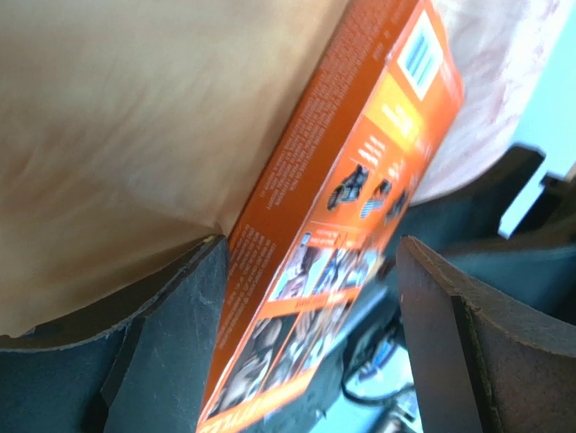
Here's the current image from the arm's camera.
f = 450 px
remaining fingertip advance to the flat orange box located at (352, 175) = 2 cm
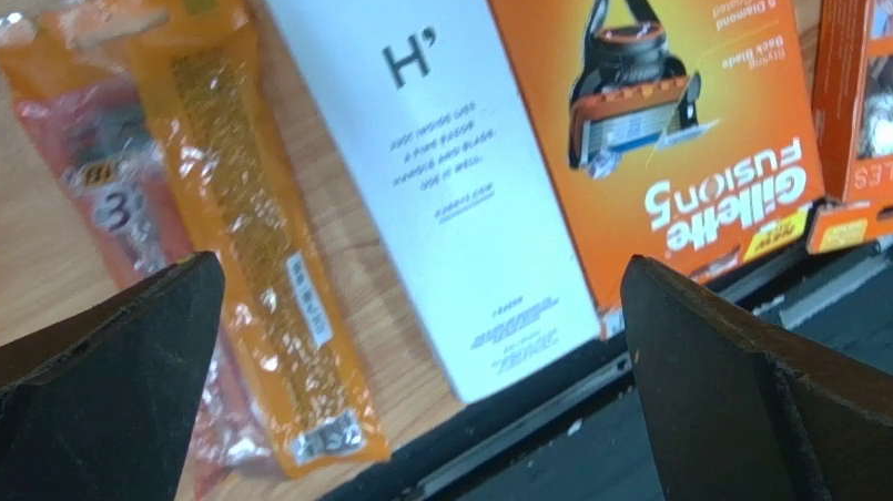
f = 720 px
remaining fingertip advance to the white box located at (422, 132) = 7 cm
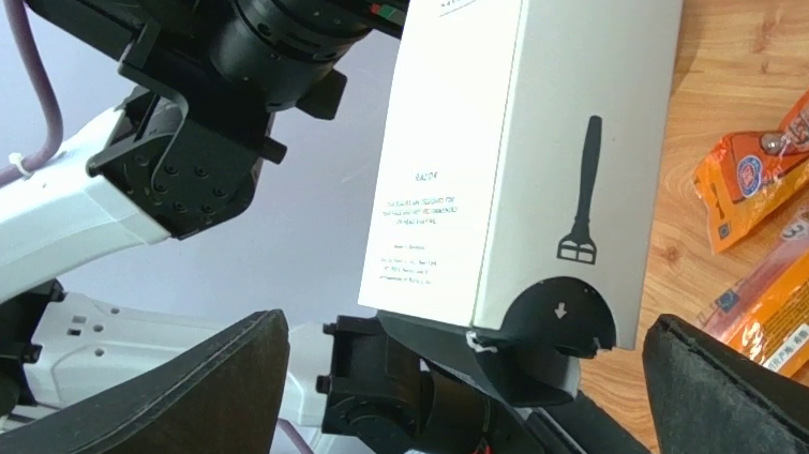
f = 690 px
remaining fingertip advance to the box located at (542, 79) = 3 cm
